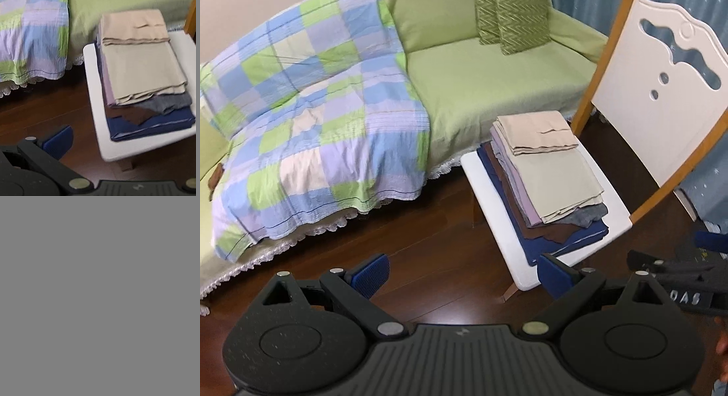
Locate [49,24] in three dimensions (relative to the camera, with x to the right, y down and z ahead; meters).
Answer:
(-0.197, -0.277, 0.727)

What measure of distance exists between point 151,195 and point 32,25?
0.79m

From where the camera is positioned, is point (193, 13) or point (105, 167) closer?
point (193, 13)

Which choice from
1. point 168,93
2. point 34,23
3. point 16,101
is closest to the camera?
point 168,93

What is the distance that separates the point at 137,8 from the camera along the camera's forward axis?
76.0 centimetres

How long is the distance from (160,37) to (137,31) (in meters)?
0.06

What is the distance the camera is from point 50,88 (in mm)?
1102

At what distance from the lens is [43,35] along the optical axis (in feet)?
2.41

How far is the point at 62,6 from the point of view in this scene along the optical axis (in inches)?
29.95

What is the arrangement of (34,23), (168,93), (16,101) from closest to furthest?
(168,93) → (34,23) → (16,101)

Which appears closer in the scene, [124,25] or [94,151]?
[124,25]

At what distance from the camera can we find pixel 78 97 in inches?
41.50

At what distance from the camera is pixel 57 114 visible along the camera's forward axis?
1031mm

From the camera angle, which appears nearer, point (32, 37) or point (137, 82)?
point (137, 82)

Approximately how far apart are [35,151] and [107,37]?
0.42m

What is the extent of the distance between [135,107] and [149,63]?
4.14 inches

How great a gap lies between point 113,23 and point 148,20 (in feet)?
0.30

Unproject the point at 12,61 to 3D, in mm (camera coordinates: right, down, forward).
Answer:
(-361, -141, 764)

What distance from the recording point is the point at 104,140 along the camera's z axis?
1.604ft

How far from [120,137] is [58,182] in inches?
15.82

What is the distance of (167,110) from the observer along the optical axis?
420 mm

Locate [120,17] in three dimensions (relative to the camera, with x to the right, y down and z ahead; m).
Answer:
(0.054, -0.211, 0.492)

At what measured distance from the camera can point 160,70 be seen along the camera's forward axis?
428mm
